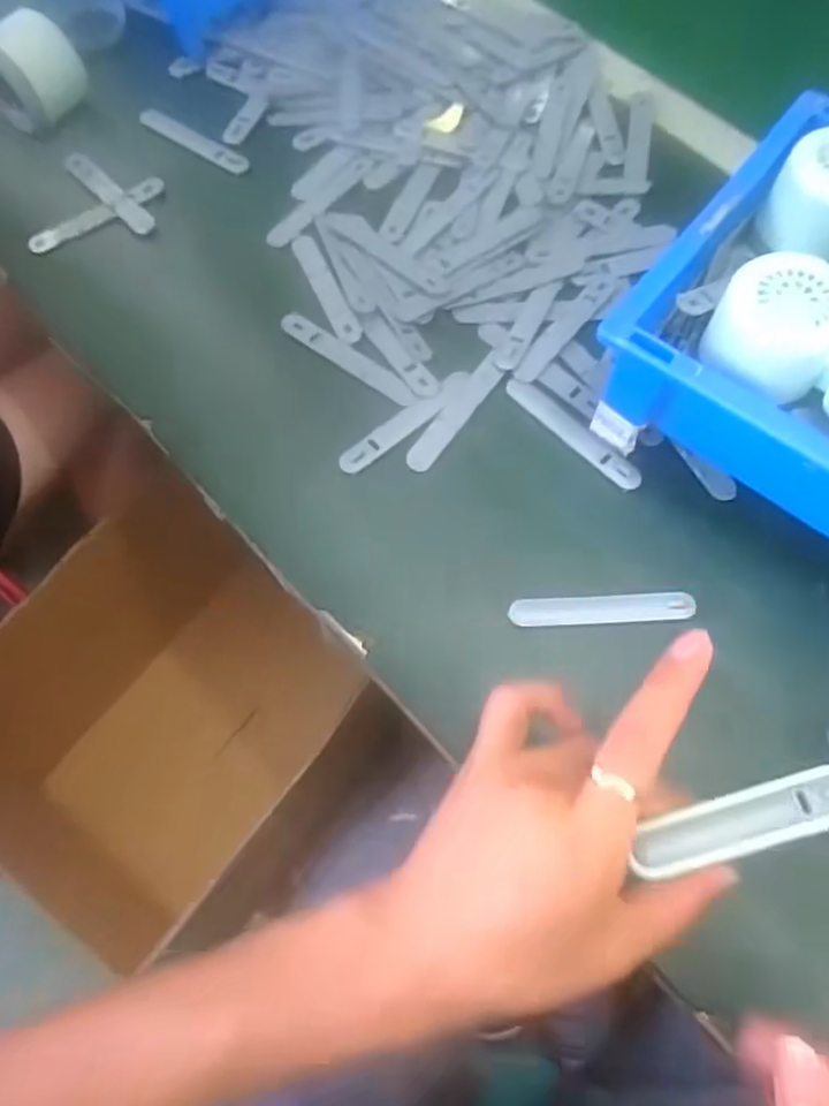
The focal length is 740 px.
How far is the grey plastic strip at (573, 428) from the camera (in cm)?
42.0
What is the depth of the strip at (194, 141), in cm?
51.0
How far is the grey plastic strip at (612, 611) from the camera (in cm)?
37.9
